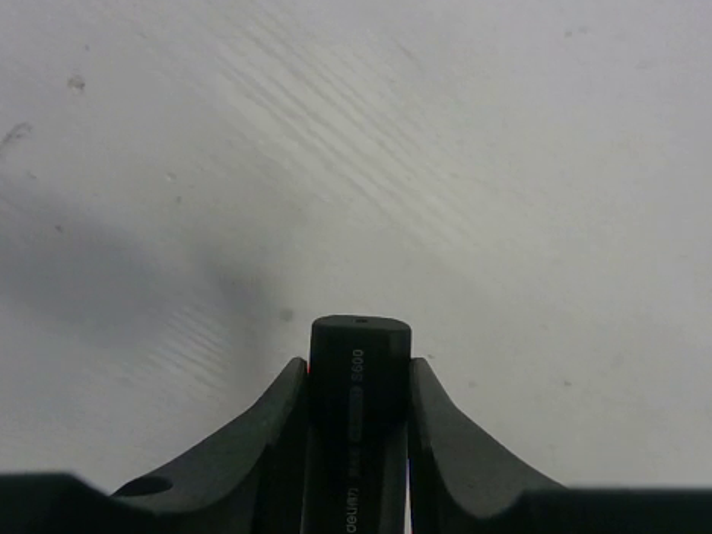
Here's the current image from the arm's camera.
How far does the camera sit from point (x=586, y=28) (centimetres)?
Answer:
I'd estimate 21.9 centimetres.
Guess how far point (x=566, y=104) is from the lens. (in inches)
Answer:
Close to 8.8 inches.
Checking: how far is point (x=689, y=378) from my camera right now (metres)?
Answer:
About 0.288 metres from the camera.
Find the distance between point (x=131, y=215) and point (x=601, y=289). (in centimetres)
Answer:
About 18.9 centimetres apart.
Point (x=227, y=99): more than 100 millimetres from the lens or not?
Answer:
Yes.
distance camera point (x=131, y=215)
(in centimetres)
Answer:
Somewhere near 18.0 centimetres.
